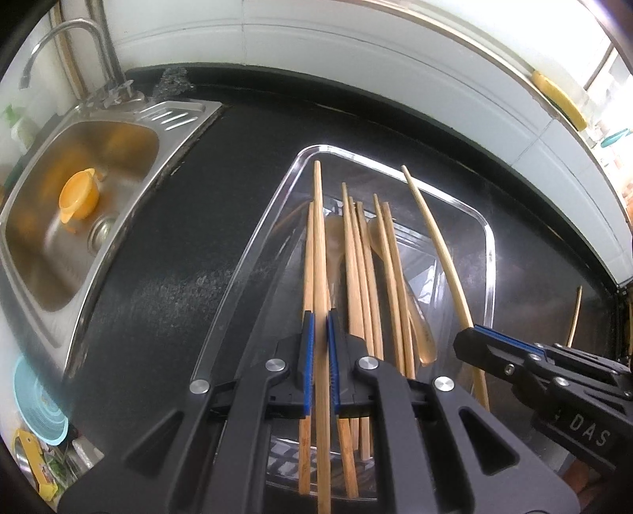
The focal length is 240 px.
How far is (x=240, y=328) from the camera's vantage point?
180mm

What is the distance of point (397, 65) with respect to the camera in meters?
0.225

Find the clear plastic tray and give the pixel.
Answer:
(491, 253)

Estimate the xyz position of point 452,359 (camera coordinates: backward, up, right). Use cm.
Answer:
(-19.3, -9.8, 13.1)

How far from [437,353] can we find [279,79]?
39.7 cm

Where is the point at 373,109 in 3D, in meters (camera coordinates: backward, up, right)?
(-0.288, 0.207, 0.080)

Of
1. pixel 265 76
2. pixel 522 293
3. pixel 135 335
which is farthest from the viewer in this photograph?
pixel 265 76

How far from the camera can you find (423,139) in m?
0.301

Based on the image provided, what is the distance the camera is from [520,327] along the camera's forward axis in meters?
0.218

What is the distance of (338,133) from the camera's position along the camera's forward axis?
286mm

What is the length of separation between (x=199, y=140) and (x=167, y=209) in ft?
0.345

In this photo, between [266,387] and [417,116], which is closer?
[266,387]

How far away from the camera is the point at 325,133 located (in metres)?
0.284

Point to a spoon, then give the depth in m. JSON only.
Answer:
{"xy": [419, 324], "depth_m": 0.194}

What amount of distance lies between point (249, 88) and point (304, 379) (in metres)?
0.397

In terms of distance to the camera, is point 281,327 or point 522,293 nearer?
point 281,327

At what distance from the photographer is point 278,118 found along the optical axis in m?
0.287

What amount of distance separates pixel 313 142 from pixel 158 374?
0.298 meters

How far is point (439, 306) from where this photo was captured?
21.5cm
